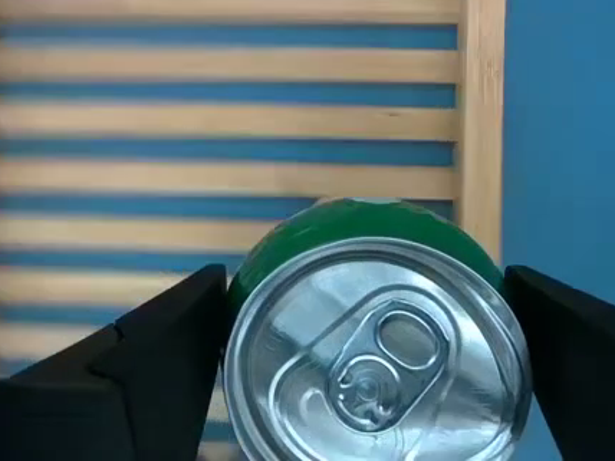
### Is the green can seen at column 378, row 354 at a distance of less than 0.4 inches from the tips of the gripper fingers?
No

